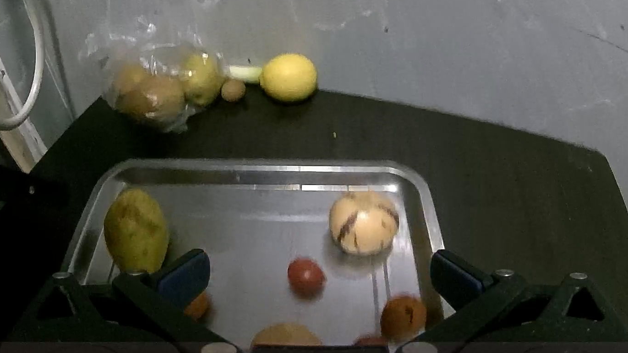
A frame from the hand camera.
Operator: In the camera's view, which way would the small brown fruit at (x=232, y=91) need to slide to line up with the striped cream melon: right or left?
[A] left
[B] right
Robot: B
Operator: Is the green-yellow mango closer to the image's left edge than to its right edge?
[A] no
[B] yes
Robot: B
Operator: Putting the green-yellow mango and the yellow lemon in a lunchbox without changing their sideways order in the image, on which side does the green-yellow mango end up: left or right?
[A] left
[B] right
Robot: A
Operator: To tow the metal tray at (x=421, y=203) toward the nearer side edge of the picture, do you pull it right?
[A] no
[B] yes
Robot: B
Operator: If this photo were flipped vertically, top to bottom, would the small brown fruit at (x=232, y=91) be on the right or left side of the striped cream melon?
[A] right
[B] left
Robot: B
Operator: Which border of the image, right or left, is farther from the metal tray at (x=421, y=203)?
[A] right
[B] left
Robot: B
